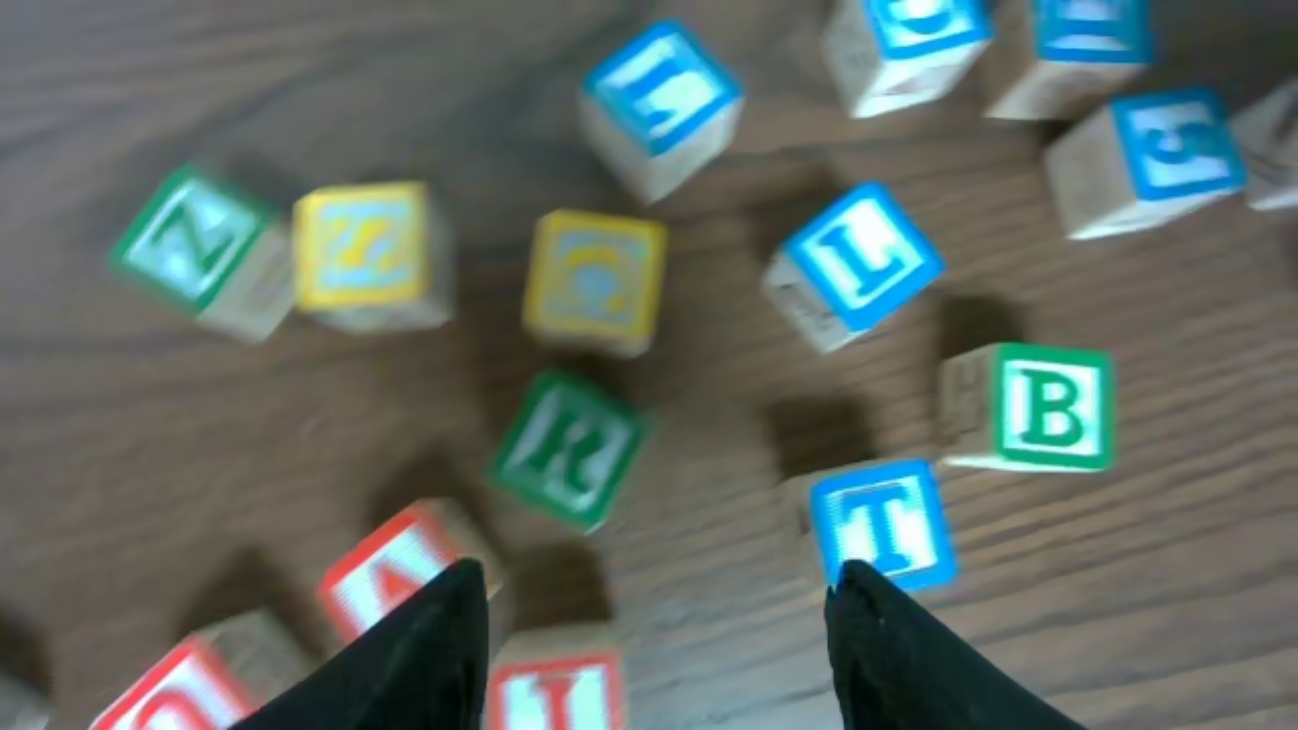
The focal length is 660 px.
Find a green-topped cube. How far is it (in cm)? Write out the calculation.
Location: (574, 439)
Edge pixels: (540, 508), (598, 392)
Size in pixels = √((598 − 540)² + (508 − 392)²) = 130 px
True size ≈ 3.1 cm
Distance = focal length × true size ÷ size in pixels = 660 × 3.1 ÷ 130 = 15.7 cm
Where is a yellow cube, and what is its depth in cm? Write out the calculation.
Location: (597, 252)
Edge pixels: (529, 273), (658, 292)
Size in pixels = √((658 − 529)² + (292 − 273)²) = 130 px
True size ≈ 3.2 cm
Distance = focal length × true size ÷ size in pixels = 660 × 3.2 ÷ 130 = 16.2 cm
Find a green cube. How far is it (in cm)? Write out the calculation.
Location: (205, 250)
Edge pixels: (183, 309), (252, 199)
Size in pixels = √((252 − 183)² + (309 − 199)²) = 130 px
True size ≈ 3.2 cm
Distance = focal length × true size ÷ size in pixels = 660 × 3.2 ÷ 130 = 16.2 cm
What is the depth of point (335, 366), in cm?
18.9
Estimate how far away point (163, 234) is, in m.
0.163
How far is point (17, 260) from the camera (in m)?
0.191
